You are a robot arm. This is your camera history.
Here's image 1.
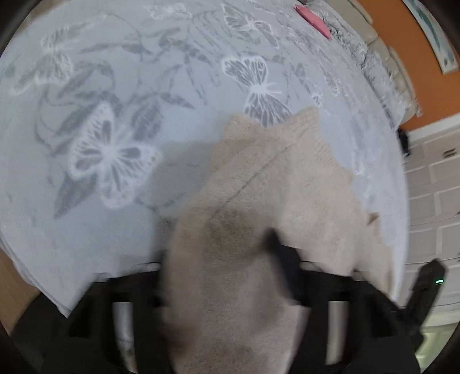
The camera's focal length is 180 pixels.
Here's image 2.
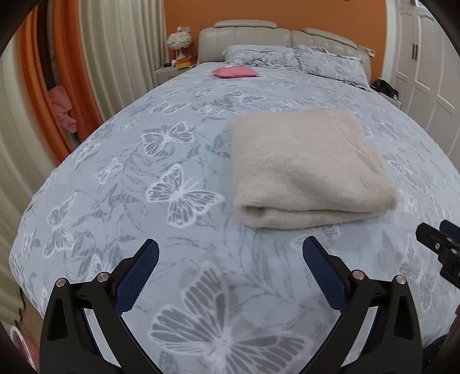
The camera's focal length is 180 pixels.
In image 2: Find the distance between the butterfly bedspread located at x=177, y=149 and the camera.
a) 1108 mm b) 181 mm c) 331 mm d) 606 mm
c)
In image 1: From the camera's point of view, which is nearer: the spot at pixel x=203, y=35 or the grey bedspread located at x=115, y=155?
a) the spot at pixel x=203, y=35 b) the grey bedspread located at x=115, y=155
b)
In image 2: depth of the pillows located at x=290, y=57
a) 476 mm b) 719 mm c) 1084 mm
c)
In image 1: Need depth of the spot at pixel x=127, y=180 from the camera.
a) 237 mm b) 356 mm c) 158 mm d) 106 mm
d)
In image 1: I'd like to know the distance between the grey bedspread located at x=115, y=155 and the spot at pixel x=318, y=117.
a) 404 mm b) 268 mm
b)
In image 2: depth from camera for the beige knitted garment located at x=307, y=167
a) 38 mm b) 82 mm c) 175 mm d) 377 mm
c)
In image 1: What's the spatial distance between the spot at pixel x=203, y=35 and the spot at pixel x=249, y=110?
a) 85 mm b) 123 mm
b)
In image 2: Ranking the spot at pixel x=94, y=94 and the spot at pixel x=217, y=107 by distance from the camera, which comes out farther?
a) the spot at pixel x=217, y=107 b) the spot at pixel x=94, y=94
b)
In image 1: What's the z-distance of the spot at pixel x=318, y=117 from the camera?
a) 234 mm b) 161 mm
a)
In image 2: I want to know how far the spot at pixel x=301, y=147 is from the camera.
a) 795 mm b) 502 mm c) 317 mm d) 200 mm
d)
